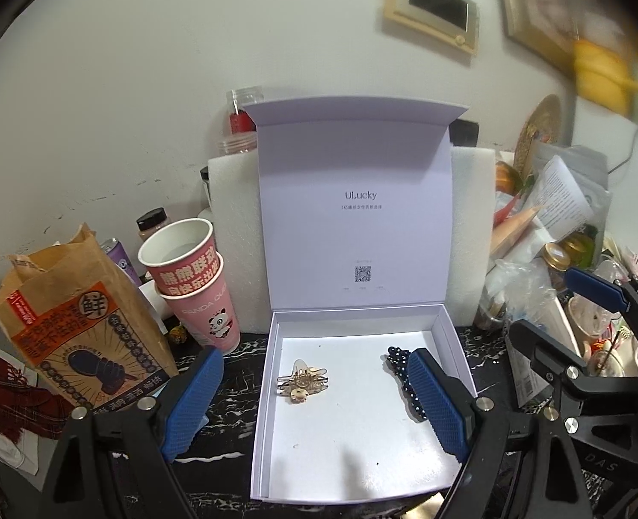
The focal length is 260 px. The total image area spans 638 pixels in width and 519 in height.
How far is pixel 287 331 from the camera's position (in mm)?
342

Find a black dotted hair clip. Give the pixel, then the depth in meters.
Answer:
[400, 373], 0.288 meters

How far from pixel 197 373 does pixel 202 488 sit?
9.69 inches

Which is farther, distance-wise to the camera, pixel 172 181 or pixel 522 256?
pixel 172 181

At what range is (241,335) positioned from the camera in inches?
14.29

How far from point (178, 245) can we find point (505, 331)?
0.46 metres

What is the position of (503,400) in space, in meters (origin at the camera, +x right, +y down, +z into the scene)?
(0.245, 0.179, 0.244)

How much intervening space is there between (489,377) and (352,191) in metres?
0.30

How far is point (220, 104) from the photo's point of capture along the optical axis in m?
0.37

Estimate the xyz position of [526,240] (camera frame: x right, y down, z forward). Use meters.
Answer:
(0.290, -0.033, 0.282)

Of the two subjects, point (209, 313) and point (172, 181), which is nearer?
point (209, 313)

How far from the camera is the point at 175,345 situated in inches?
13.68

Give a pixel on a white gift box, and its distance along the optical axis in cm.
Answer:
[267, 416], 23.9 cm

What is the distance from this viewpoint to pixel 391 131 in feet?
0.87

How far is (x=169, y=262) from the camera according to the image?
0.22 m

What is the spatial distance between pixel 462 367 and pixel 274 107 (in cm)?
34.1

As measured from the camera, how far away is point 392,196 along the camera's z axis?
282mm

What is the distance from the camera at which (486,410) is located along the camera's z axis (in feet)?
0.20

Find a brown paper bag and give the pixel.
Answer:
(79, 321)
